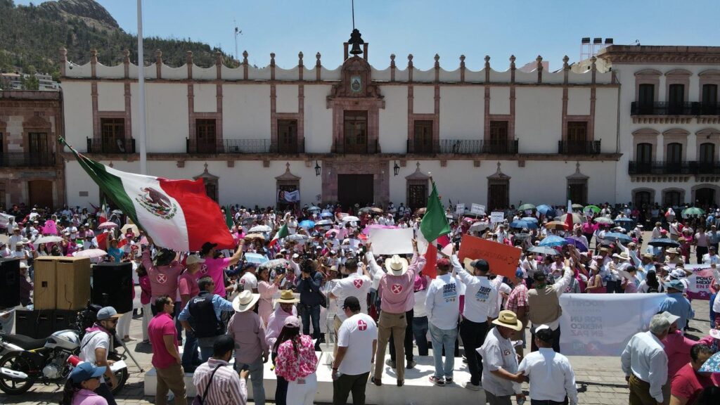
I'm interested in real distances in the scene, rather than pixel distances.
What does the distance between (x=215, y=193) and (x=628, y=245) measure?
2218cm

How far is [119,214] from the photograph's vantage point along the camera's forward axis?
25.0 meters

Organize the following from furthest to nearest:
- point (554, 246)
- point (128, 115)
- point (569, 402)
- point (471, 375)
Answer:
point (128, 115) > point (554, 246) > point (471, 375) > point (569, 402)

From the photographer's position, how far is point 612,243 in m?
13.9

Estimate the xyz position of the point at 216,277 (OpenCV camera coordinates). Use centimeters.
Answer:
(-211, 110, 847)

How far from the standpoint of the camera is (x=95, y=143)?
2986cm

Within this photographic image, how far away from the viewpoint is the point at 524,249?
16.5m

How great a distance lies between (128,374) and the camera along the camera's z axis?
8.38m

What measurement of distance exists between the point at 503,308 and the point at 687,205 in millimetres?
25338

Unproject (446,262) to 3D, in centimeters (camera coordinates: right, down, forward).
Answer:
(112, 77, 743)

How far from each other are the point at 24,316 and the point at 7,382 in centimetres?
93

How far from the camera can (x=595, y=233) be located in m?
20.6

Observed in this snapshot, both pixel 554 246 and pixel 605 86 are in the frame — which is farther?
pixel 605 86

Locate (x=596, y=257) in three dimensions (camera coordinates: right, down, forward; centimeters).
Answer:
(463, 108, 1129)

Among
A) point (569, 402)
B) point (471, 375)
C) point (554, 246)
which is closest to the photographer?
point (569, 402)

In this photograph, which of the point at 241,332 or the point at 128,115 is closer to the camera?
the point at 241,332

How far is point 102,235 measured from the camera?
15484 mm

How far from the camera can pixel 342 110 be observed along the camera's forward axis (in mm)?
30922

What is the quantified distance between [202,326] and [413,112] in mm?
25555

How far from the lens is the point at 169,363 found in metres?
6.46

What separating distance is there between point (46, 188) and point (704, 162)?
1439 inches

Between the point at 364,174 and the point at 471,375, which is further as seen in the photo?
the point at 364,174

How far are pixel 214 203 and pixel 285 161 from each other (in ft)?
70.5
